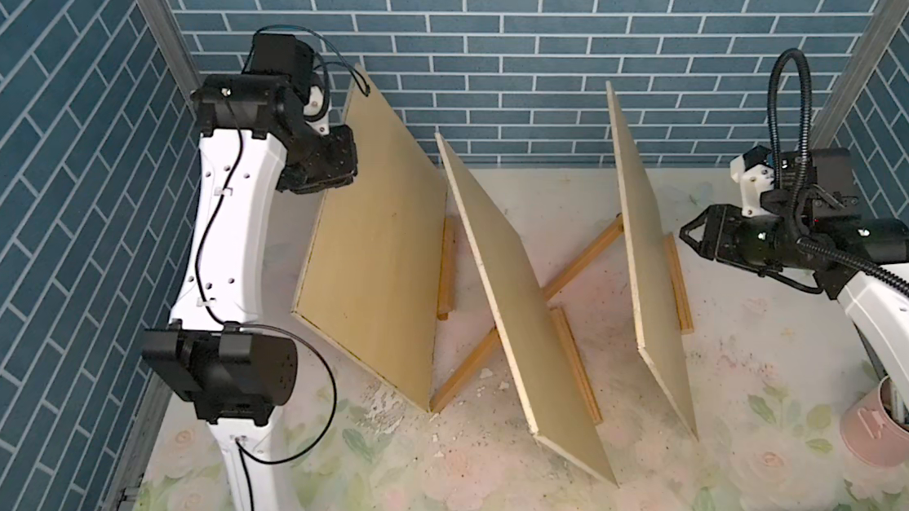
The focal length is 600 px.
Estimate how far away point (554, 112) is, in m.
1.163
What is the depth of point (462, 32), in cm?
102.9
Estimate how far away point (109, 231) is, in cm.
87.0
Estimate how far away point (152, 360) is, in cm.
49.4
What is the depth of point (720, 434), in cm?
89.1
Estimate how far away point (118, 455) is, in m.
0.905
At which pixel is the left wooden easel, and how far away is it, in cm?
(446, 295), 96.7 cm
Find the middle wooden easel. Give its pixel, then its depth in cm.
(450, 298), 96.3 cm
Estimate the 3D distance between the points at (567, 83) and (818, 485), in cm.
75.3
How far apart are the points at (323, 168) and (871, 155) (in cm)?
93.6
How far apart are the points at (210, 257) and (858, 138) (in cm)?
109.9
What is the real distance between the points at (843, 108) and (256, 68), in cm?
105.1
